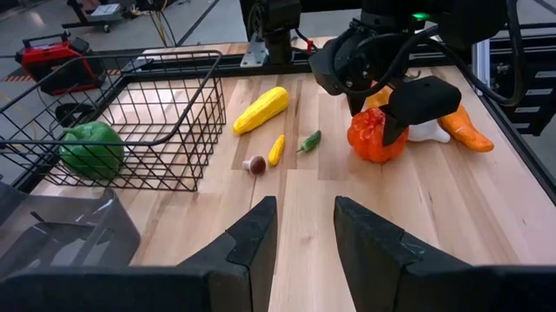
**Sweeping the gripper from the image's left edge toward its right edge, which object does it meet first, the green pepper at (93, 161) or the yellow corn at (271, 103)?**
the green pepper

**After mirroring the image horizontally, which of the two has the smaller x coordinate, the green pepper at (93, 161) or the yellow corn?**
the yellow corn

